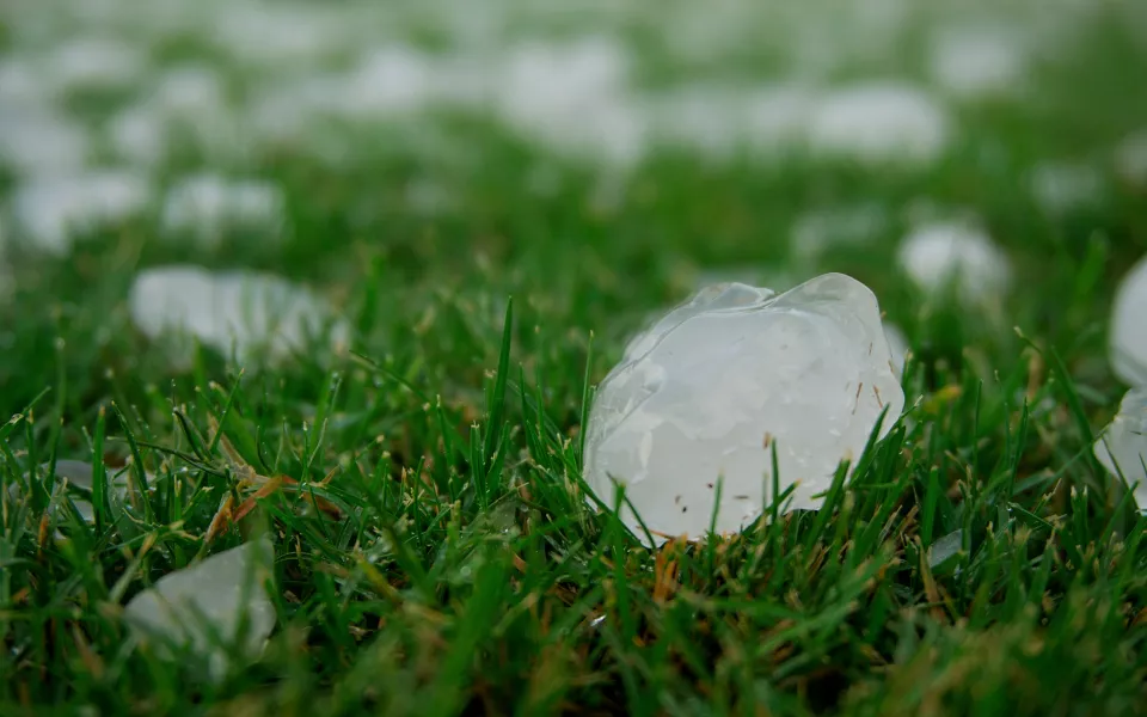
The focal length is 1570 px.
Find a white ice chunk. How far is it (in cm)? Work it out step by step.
Location: (741, 403)
Edge pixels: (590, 484), (879, 329)
Size in pixels = √((879 - 590)² + (484 - 329)²) = 328 px
Actual size ≈ 4.8 cm
Distance from the camera = focal length × actual size / size in pixels = 1570 × 4.8 / 328 = 23.0 cm
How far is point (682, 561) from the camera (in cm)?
22.8
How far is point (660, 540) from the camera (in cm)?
23.3
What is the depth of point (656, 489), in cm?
22.9
